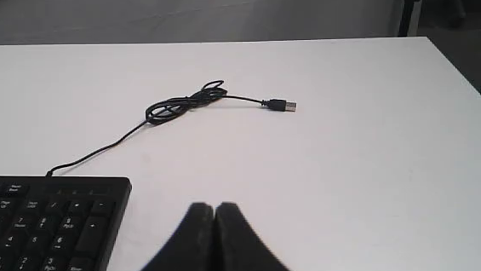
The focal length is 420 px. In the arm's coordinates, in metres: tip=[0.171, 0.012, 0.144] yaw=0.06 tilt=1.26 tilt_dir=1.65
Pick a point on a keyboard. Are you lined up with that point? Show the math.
Keyboard: at (17, 248)
Spot straight below the gripper: below the picture
Gap right in the picture ≈ -0.147 m
Gap up in the picture ≈ 0.122 m
Picture right, in the arm's axes = (cos(yaw), sin(yaw)) = (cos(0.06), sin(0.06)) = (0.998, 0.060)
Picture up, in the arm's axes = (-sin(yaw), cos(yaw)) = (-0.060, 0.998)
Move = gap right × picture right + gap up × picture up = -0.147 × (0.998, 0.060) + 0.122 × (-0.060, 0.998) = (-0.154, 0.113) m
Target = tip + move = (0.171, 0.012) + (-0.154, 0.113) = (0.017, 0.125) m
Distance to move = √((-0.154)² + 0.113²) = 0.191 m
Lined up (within 0.02 m)? 0.191 ≥ 0.02, so no
